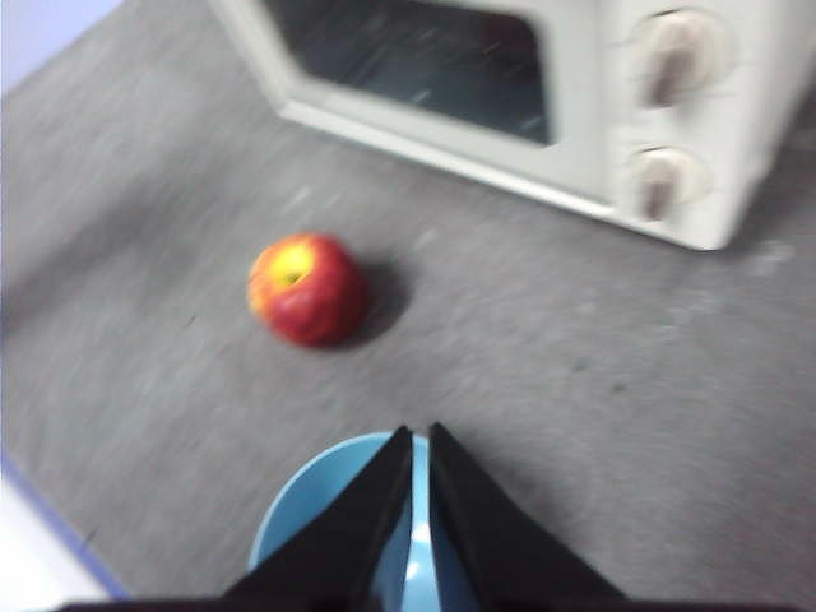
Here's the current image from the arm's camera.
the apple at (307, 292) measured width: 2.7 inches
distance the blue bowl at (324, 477) to the apple at (307, 292): 4.2 inches
sensor-to-apple at (307, 292) distance: 13.5 inches
